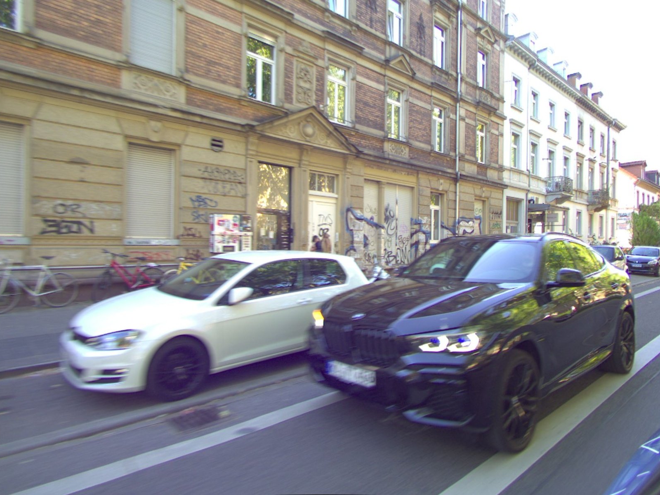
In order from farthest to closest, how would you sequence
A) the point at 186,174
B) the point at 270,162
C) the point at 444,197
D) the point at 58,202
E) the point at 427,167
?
the point at 444,197
the point at 427,167
the point at 270,162
the point at 186,174
the point at 58,202

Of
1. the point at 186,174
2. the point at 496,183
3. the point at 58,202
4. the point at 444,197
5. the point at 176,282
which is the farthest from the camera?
the point at 496,183

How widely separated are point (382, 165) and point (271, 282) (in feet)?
36.5

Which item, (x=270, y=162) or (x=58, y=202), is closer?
(x=58, y=202)

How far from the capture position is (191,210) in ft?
35.2

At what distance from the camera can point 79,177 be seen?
8984 mm

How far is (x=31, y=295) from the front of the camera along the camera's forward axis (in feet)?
26.4

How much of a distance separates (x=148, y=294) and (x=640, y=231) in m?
50.4

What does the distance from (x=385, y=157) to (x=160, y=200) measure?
337 inches

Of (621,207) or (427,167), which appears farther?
(621,207)

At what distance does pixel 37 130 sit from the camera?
8.45 meters

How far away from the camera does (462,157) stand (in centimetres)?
1948

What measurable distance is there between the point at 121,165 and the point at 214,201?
246 cm

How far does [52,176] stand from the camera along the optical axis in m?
8.63

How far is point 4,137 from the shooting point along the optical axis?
8322 millimetres

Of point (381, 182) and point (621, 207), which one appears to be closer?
point (381, 182)

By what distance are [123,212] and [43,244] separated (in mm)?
1766

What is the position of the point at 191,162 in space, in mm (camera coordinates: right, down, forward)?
(-3638, -2143, 10701)

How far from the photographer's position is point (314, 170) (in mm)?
13895

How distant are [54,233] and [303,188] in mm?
6958

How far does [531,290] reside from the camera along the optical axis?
3641 mm

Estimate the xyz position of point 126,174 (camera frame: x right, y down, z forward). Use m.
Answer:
(-4.92, -1.69, 9.80)

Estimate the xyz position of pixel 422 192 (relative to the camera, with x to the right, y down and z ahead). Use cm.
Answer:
(396, -228, 1757)
